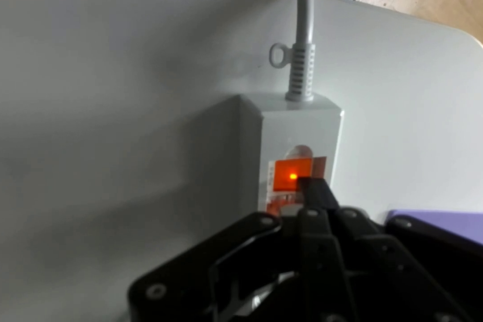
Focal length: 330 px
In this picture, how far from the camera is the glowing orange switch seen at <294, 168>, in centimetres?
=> The glowing orange switch seen at <294, 168> has a depth from the camera of 18 centimetres.
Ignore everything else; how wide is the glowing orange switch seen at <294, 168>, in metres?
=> The physical width of the glowing orange switch seen at <294, 168> comes out to 0.02 metres.
